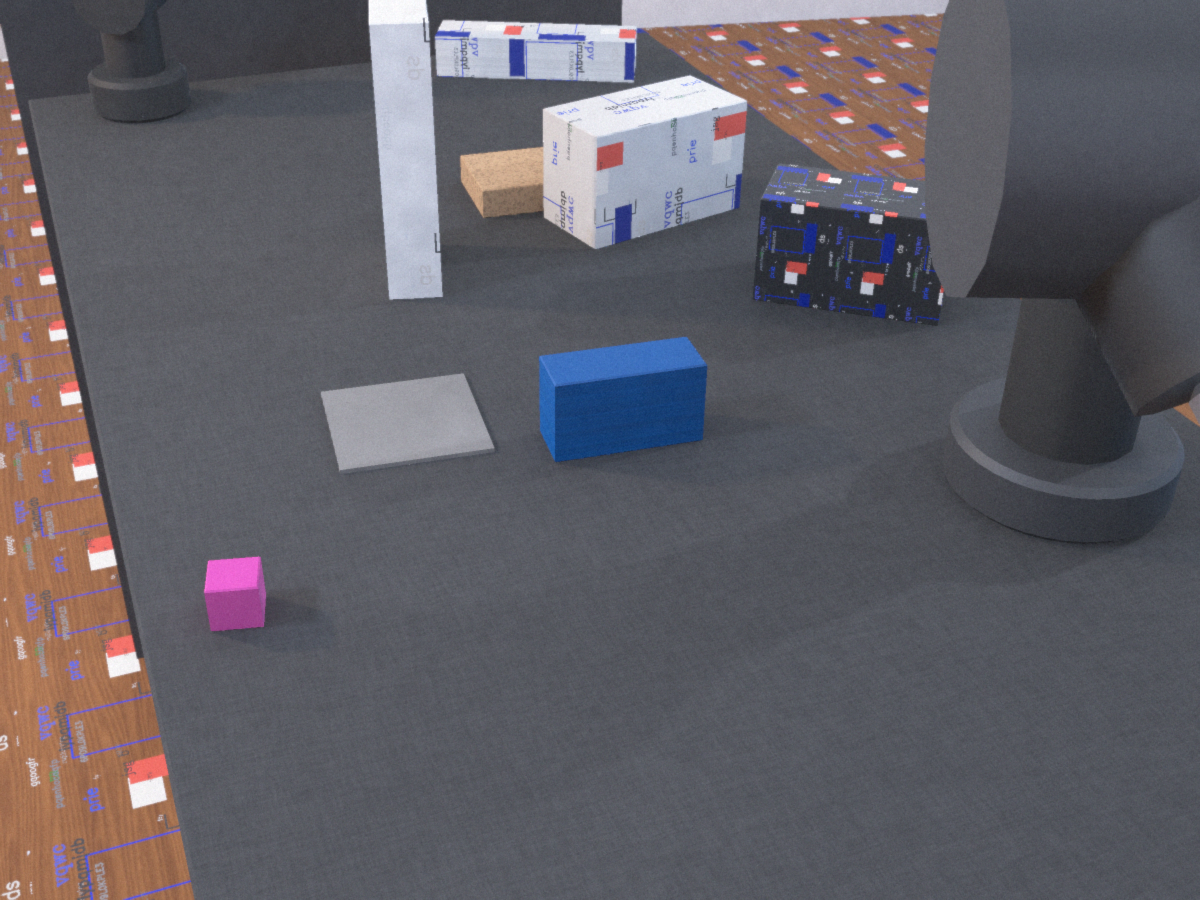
What's the distance from my viewpoint to the block at (x=235, y=593)? (Unit: cm)
=> About 66.3 centimetres.
For this image, determine the depth of the box at (x=406, y=146). (Unit: cm)
=> About 90.3 centimetres.
Which is farther from the spot the photo was taken from, the surface at (x=441, y=109) or the surface at (x=678, y=192)?
=> The surface at (x=441, y=109).
between the surface at (x=709, y=686) and the surface at (x=362, y=49) which is further from camera
=> The surface at (x=362, y=49).
From the camera, how far is the surface at (x=776, y=178)? (Unit: cm)
=> About 95.7 centimetres.
how far away is the surface at (x=416, y=158) from the camera in this shot
(Unit: cm)
=> About 90.8 centimetres.
What's the distance to the surface at (x=434, y=421) from the camera position? (Unit: cm)
=> About 82.8 centimetres.
